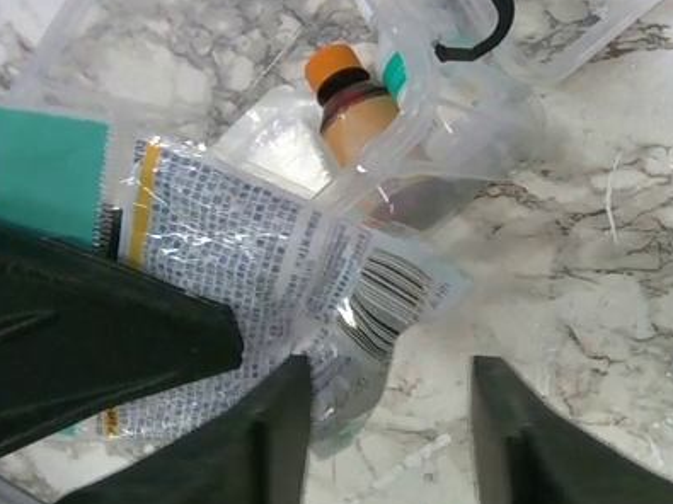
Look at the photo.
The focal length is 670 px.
pixel <619, 378> depth (from camera)	11.5in
farther one between pixel <566, 68> and pixel <113, 213>	pixel <566, 68>
pixel <483, 99> depth estimate	10.9in
viewer distance to pixel <218, 130>	17.4in
distance from camera to pixel <416, 60>	8.3in
pixel <317, 477> camera distance	15.9in
range pixel <416, 60> to pixel <317, 477>	10.9in
straight-line distance pixel <483, 99> to pixel <113, 213>	7.1in
